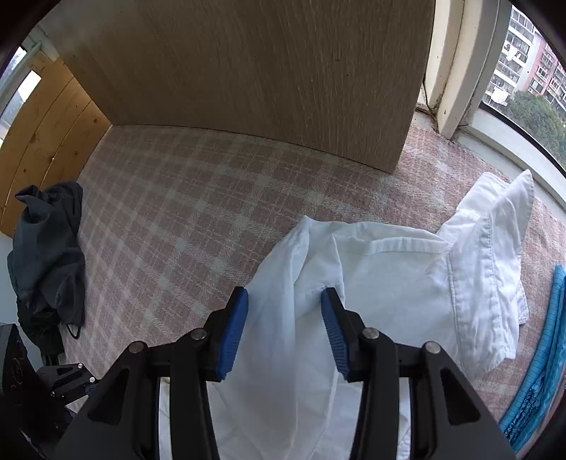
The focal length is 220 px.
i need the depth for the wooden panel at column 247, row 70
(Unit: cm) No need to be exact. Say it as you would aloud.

thirteen centimetres

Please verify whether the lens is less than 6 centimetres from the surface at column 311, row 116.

no

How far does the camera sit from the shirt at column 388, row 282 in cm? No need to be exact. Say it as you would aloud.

twelve centimetres

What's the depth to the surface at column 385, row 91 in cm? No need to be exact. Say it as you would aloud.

ten centimetres

